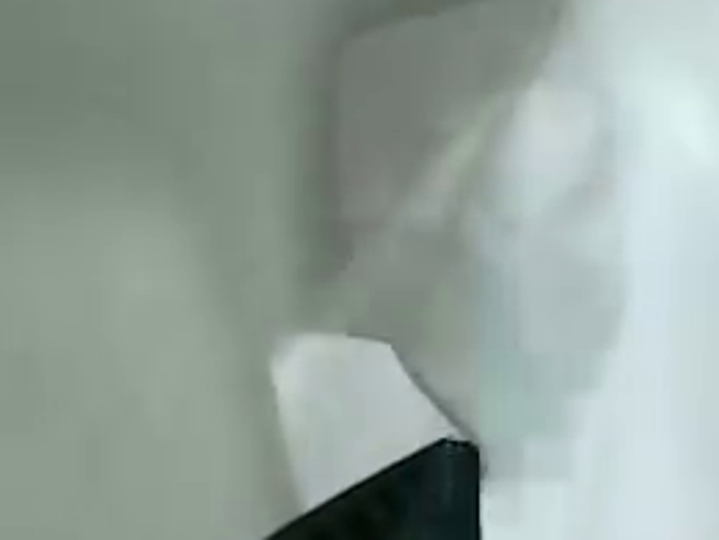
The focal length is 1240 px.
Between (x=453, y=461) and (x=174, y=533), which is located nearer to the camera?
(x=453, y=461)

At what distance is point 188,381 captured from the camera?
0.580 ft

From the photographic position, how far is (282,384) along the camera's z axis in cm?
17.4

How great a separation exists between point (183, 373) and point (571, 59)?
0.227ft

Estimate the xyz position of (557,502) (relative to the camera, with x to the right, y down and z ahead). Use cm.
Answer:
(2.8, 3.3, 17.5)

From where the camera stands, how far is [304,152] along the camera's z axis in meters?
0.16

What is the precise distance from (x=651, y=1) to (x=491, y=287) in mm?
43

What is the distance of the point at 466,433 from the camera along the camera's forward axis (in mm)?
173

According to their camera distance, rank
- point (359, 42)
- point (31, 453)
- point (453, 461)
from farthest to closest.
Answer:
point (31, 453) > point (359, 42) > point (453, 461)

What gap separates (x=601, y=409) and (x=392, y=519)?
0.190ft

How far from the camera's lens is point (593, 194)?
0.15 m

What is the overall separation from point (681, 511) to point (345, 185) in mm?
67

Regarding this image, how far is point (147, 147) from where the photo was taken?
163mm

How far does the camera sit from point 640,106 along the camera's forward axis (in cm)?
14.9

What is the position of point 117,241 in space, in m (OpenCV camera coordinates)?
(-0.031, -0.004, 0.169)

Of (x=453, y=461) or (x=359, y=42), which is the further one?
(x=359, y=42)

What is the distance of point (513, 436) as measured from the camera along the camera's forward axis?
172 millimetres

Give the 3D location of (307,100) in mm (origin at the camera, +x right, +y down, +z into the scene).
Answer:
(-6, -21, 157)

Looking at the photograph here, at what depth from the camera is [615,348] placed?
163 millimetres

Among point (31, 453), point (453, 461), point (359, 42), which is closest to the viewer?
point (453, 461)

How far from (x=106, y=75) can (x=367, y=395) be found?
5.3 cm

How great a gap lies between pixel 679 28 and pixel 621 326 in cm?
4.0

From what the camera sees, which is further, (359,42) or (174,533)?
(174,533)
